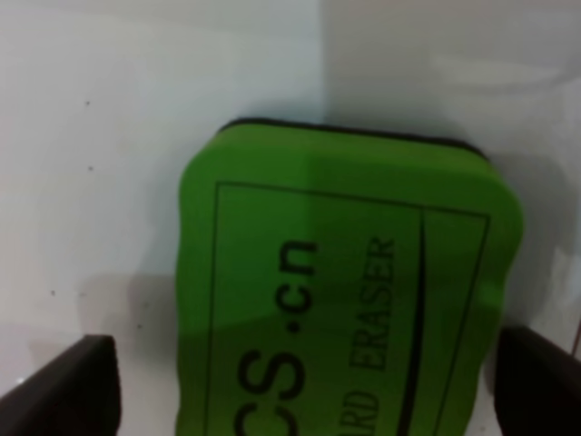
In the gripper's frame, the glossy white whiteboard located at (x=118, y=137)'s up/down displacement from the approach line is 4.3 centimetres up.
Moving straight along its axis, the tool tip reaches the level of the glossy white whiteboard located at (x=118, y=137) after 2.1 centimetres.
Horizontally, the glossy white whiteboard located at (x=118, y=137) is offset from the gripper to the left.
